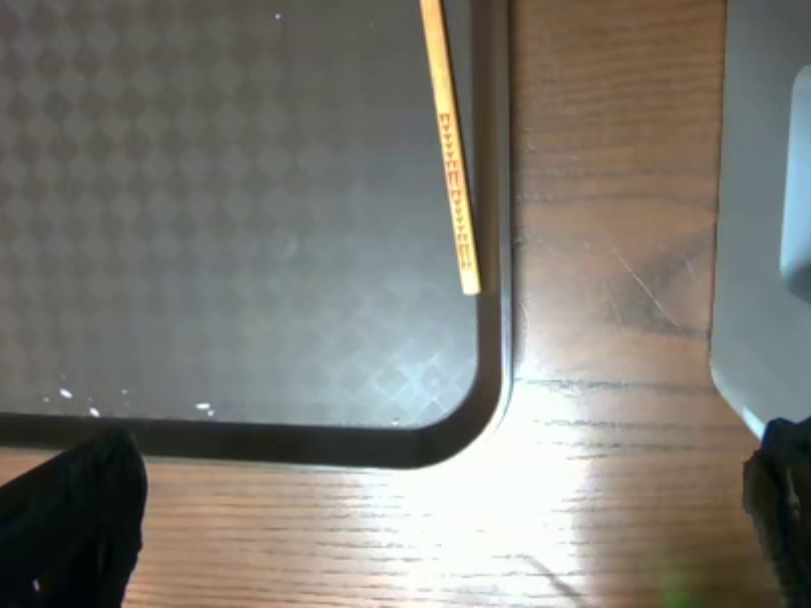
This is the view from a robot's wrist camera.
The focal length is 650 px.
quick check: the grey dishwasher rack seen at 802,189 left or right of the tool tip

Right

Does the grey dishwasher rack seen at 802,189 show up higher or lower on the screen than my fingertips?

Higher

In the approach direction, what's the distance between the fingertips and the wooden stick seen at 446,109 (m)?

0.179 m

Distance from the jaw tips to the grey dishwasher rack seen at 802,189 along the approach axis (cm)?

10.3 cm

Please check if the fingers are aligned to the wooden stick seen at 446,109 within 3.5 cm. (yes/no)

Yes

